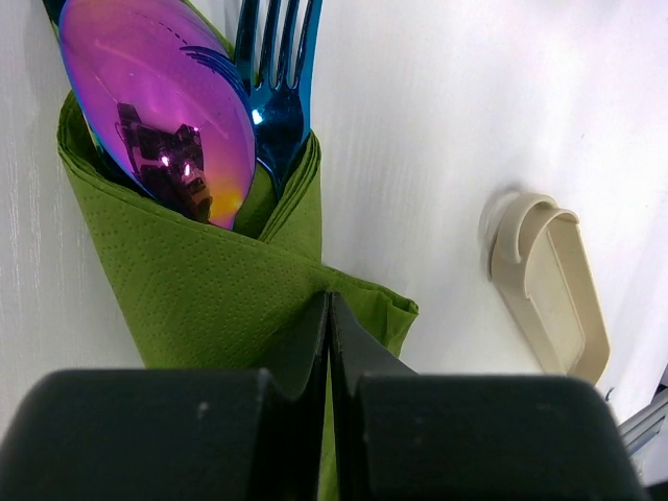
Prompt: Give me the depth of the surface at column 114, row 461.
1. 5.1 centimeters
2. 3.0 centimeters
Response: 2

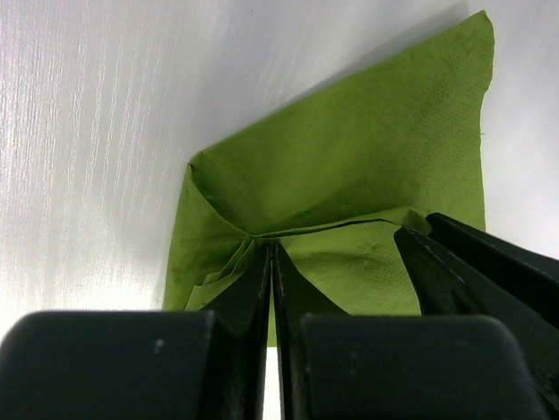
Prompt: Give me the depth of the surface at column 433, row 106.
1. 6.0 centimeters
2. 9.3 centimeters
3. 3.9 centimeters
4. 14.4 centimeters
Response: 4

